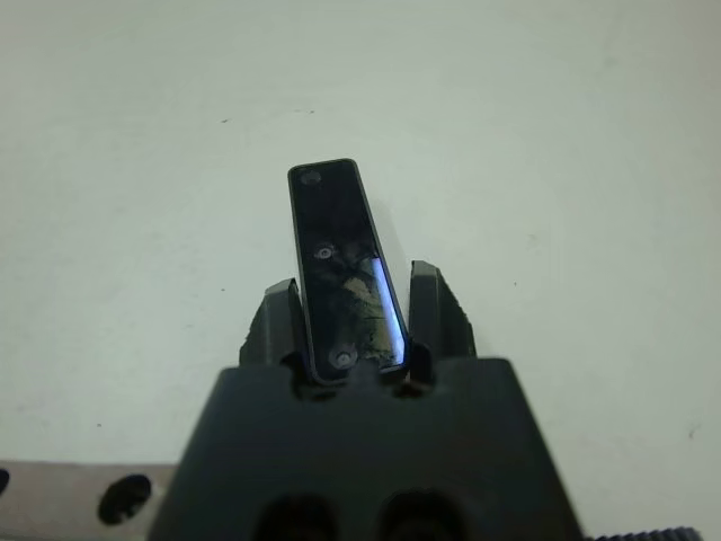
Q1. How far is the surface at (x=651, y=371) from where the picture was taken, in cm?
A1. The surface at (x=651, y=371) sits about 10.8 cm away.

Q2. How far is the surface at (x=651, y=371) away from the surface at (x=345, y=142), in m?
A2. Straight line: 0.155 m.

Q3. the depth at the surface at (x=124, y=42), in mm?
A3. 221 mm, roughly.

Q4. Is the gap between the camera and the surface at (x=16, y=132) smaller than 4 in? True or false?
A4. false

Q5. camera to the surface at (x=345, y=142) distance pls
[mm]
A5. The surface at (x=345, y=142) sits about 166 mm away.

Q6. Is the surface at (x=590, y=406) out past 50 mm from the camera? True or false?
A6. true

